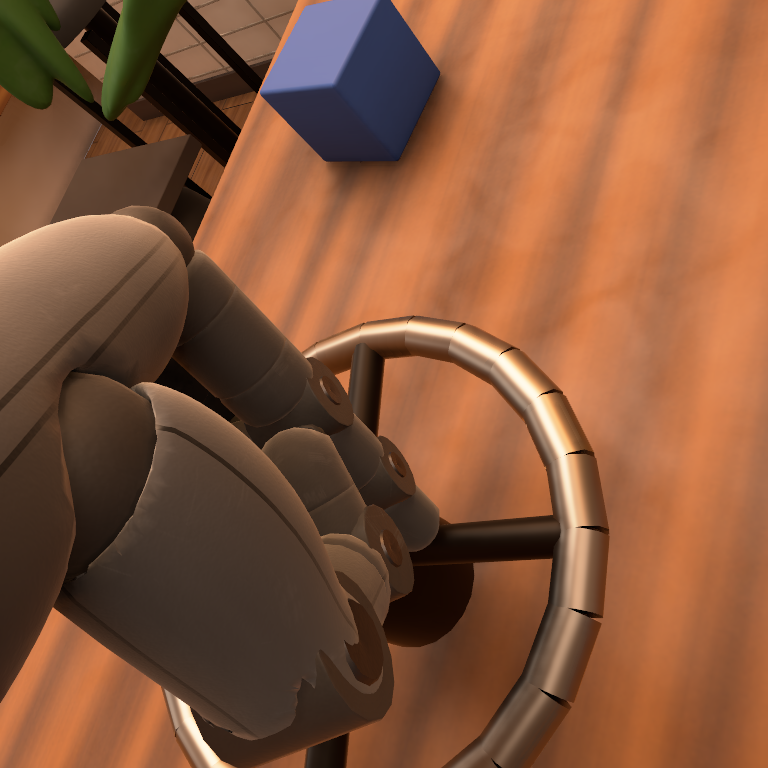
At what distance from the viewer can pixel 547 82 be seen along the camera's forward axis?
325mm

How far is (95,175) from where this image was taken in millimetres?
1431

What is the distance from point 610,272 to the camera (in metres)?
0.266

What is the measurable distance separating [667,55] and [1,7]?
113.7 cm

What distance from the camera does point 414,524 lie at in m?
0.170

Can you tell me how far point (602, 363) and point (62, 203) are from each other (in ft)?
4.757

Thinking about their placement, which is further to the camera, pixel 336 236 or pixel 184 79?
pixel 184 79

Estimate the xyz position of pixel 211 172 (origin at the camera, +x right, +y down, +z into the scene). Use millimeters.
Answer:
(-493, -605, 2108)

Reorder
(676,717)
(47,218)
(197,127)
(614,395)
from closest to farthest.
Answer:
(676,717) → (614,395) → (197,127) → (47,218)

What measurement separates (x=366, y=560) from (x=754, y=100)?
0.230m

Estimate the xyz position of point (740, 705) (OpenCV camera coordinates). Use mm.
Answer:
(92, 83, 190)

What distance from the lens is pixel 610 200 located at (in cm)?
27.9

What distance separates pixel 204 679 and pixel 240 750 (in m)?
0.019

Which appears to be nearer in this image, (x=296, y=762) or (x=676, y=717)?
(x=676, y=717)

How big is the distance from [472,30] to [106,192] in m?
1.161

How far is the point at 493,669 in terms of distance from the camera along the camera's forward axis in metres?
0.230

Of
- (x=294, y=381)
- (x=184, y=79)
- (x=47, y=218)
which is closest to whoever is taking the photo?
(x=294, y=381)

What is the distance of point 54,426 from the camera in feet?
0.254

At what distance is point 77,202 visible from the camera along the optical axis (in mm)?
1426

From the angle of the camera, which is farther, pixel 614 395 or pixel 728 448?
pixel 614 395

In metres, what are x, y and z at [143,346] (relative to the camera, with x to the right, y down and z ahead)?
(-0.033, -0.005, 0.102)

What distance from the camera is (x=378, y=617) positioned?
0.411 ft

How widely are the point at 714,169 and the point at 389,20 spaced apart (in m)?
0.165
